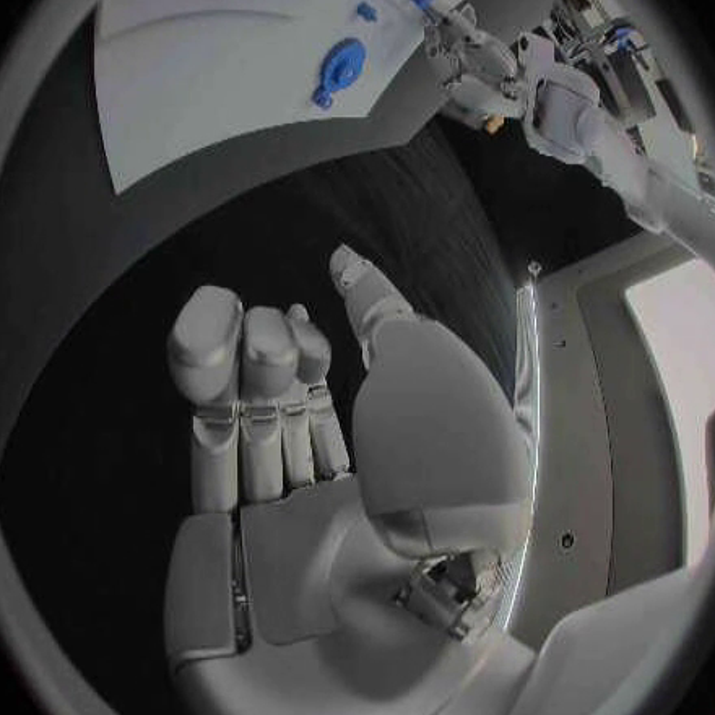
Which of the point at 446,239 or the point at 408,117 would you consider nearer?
the point at 408,117

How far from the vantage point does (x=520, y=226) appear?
2193mm

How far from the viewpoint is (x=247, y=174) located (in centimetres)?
23.8

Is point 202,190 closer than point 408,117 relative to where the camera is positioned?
Yes

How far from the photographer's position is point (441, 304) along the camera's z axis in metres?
1.23

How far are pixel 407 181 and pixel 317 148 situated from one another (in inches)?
42.93

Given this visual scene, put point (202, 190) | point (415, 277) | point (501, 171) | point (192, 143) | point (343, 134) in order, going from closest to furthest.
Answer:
point (192, 143) → point (202, 190) → point (343, 134) → point (415, 277) → point (501, 171)

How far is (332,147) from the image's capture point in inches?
13.67

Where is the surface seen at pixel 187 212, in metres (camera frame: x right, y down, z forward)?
(-0.206, -0.142, 0.196)

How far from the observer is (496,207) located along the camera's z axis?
7.153ft

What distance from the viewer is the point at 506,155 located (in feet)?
5.80

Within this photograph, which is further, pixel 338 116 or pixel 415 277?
pixel 415 277

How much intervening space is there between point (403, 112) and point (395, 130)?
0.08m

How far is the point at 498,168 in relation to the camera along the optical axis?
1897mm

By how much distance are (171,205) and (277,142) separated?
0.15m

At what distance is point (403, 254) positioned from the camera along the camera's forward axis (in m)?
1.05

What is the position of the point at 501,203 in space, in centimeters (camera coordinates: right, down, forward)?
(179.9, -150.9, 213.4)

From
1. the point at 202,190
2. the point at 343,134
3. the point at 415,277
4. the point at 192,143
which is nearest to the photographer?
the point at 192,143

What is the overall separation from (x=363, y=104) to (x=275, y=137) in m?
0.17

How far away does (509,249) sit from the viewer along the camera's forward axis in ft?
7.96

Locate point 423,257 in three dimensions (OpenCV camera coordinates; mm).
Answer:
(375, -452, 1165)

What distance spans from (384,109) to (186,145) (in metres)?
0.39

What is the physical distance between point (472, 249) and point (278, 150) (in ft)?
6.22
